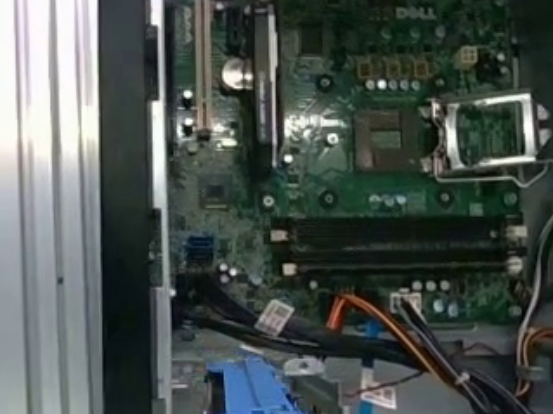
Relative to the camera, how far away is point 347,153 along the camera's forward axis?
448 millimetres

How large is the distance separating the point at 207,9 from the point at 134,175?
0.204 metres

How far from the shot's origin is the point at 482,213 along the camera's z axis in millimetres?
453

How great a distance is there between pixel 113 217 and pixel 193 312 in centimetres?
12.6

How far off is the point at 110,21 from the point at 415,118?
234 millimetres

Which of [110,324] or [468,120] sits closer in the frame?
[110,324]

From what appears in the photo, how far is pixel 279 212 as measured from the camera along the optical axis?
0.436 m

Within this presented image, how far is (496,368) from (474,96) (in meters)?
0.173

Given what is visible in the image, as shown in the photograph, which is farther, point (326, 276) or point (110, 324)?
point (326, 276)

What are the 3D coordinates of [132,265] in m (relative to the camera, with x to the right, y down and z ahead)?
(-0.057, 0.023, 0.266)

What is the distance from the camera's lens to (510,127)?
462mm

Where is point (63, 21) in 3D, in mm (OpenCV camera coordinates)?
(-142, -123, 459)

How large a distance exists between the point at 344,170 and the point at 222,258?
3.75 inches

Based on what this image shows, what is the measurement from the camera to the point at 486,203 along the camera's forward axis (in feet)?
1.491

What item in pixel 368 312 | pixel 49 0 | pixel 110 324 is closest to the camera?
pixel 110 324

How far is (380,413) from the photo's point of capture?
43.6cm

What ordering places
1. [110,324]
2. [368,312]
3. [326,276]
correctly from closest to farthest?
[110,324]
[368,312]
[326,276]

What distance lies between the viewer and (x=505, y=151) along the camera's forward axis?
1.502 feet

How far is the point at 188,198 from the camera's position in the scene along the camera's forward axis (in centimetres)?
42.9

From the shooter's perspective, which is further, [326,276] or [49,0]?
[49,0]

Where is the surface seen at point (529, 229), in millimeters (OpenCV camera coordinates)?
(164, 16, 465)

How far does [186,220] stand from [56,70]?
5.35 inches

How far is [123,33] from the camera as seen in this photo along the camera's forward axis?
280 mm
